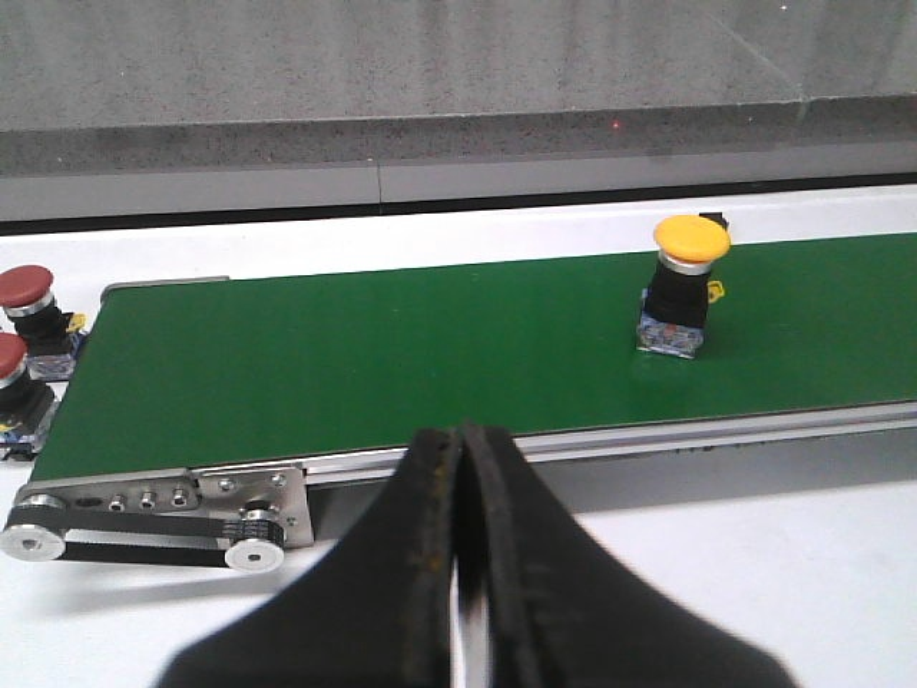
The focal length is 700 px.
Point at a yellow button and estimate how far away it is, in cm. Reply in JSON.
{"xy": [689, 237], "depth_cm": 37.0}
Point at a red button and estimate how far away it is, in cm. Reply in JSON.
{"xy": [26, 283], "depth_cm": 43.9}
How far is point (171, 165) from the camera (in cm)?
59.1
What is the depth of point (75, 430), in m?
0.35
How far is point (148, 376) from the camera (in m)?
0.39
